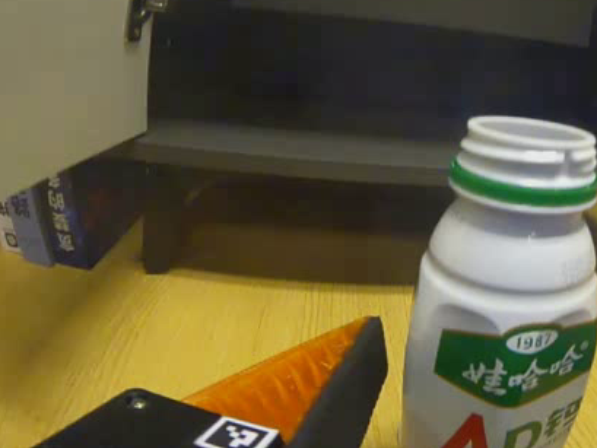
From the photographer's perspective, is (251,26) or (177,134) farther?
(251,26)

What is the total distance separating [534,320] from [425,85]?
52.5 cm

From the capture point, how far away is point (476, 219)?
113 mm

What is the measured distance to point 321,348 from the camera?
0.144 m

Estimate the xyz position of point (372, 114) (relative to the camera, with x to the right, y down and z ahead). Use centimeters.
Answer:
(8.6, -14.6, 53.3)

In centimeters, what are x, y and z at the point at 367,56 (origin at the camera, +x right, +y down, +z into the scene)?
(7.9, -23.8, 55.1)

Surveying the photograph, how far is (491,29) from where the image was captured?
1.666 ft

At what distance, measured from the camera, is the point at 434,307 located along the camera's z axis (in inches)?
4.82

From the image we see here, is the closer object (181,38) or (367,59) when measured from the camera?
(181,38)

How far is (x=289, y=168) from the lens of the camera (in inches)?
14.78

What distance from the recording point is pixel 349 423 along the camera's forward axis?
0.124 m

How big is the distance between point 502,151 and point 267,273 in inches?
13.90

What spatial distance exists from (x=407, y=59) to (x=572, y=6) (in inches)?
9.54

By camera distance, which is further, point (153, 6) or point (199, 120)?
point (199, 120)

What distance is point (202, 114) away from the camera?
471 mm

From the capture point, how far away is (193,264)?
447mm

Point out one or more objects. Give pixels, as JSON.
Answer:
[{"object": "light wooden table", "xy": [57, 326]}]

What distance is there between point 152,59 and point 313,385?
0.337m
